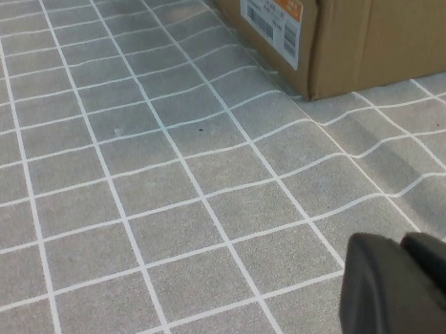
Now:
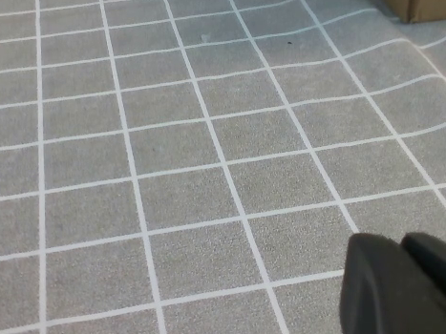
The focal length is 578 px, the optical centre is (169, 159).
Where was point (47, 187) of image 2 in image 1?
out of view
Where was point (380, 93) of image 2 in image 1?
[289, 175]
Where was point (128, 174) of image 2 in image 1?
[44, 290]
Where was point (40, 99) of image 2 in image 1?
out of view
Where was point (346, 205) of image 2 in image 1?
[265, 300]
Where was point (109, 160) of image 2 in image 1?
[23, 277]
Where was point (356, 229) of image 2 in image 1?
[278, 326]
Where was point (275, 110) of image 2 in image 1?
[191, 203]
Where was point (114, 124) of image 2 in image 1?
[28, 235]
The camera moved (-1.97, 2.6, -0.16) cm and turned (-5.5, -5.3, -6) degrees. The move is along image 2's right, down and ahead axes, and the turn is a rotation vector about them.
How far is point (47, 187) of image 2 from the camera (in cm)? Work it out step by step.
Match in image 1: out of view, so can't triangulate
Estimated depth ~ 31.5 cm
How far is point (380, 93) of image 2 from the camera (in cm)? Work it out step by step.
Match in image 1: (289, 175)
Lens distortion: small
With the camera's turn undone = (289, 175) rotated by (5.5, 5.3, 6) degrees = (347, 135)
Parallax in y = 135 - 93 = 42 px
Pixels from centre = 135 - 159 = -24 px
Depth = (focal length * move down - pixels from centre * move ahead) / parallax = (578 * 2.6 - (-24) * (-0.16)) / 42 = (1502.8 - 3.84) / 42 = 1498.96 / 42 = 35.7 cm
